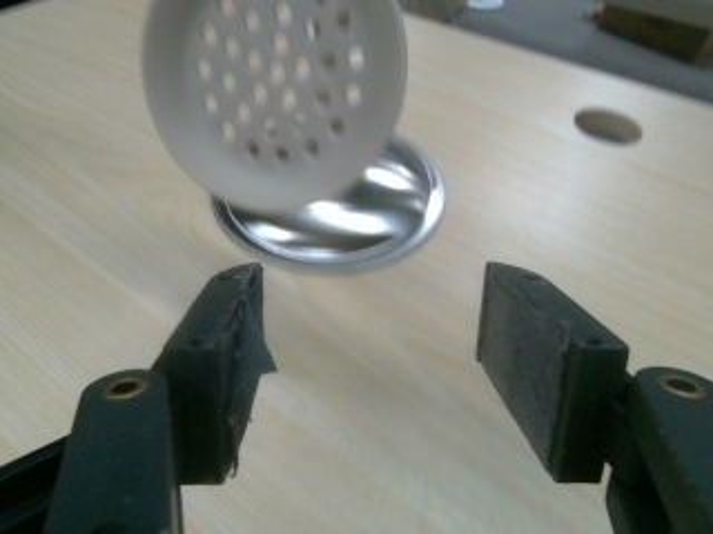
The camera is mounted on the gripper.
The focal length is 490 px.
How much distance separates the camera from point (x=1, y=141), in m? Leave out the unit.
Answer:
0.33
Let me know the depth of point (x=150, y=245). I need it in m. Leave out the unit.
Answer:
0.28
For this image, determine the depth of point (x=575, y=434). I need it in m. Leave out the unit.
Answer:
0.07
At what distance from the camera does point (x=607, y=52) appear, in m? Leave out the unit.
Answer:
1.85
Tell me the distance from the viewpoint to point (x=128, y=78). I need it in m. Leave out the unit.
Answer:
0.39
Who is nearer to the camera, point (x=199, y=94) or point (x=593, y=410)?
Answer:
point (x=593, y=410)
